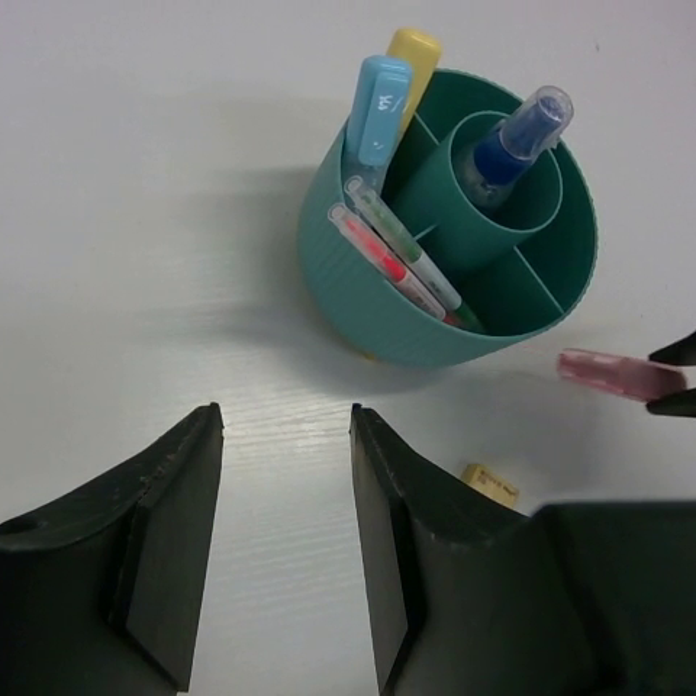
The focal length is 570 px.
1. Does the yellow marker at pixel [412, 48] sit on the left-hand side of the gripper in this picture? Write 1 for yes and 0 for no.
0
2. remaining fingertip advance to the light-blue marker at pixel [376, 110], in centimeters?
approximately 15.9 cm
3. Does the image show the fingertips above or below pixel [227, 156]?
below
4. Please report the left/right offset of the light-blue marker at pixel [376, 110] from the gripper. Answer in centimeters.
right: 3.7 cm
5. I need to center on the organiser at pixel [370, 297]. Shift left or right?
right
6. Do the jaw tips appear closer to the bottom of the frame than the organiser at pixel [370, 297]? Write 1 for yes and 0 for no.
1
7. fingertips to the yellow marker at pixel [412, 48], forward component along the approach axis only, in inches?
approximately 7.2 in
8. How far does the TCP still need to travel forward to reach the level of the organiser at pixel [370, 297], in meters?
approximately 0.109 m
